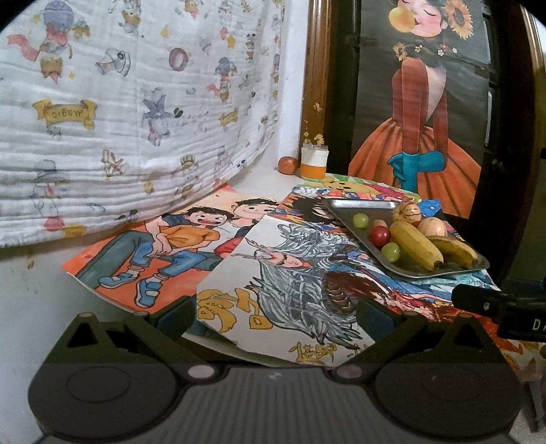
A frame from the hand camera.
[request] What's the camera's distance to pixel <144, 166>? Measure in m. Answer in JSON.
[reply] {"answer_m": 0.263}
[request] Please report the distance between the lens and pixel <85, 154>. Measure in m. Answer in JSON.
[reply] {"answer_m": 0.186}
[request] Which has more distance from the camera: pixel <365, 121> or pixel <126, 129>? Answer in JSON.
[reply] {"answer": "pixel <365, 121>"}
[request] distance from camera to pixel <194, 283>? Measure in m. Answer in JSON.
[reply] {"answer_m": 0.218}
